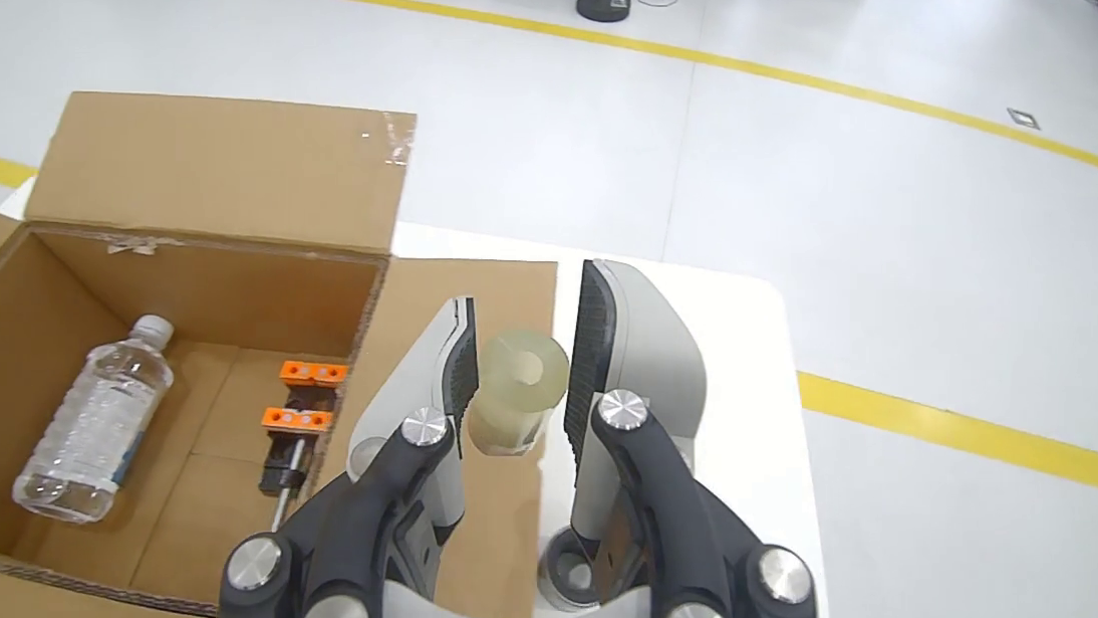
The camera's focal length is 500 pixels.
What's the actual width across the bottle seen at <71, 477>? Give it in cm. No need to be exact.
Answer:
Around 7 cm
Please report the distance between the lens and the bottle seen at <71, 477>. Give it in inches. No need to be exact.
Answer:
Around 14 in
